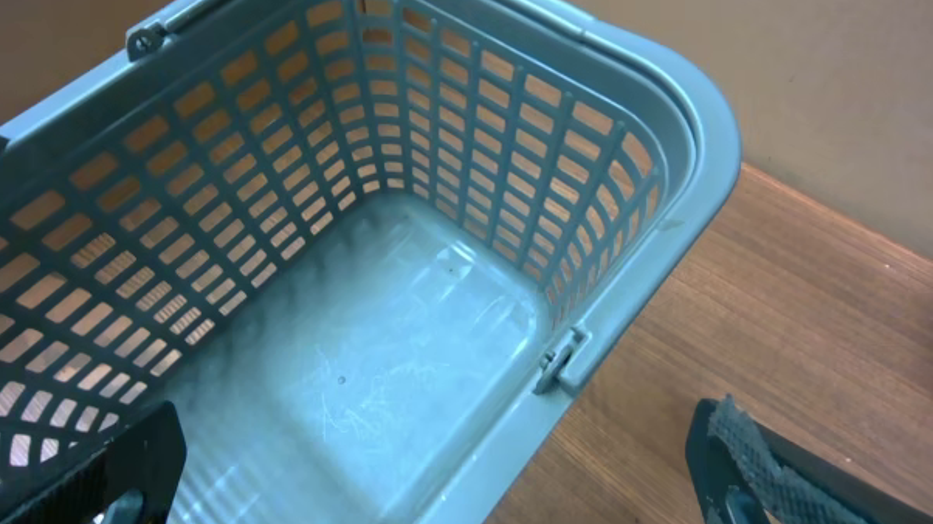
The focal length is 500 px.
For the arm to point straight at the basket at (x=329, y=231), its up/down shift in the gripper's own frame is 12.9 centimeters down.
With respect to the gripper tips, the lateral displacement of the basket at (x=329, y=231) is 10.7 centimeters left.
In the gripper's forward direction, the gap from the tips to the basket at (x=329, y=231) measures 38.2 centimeters.
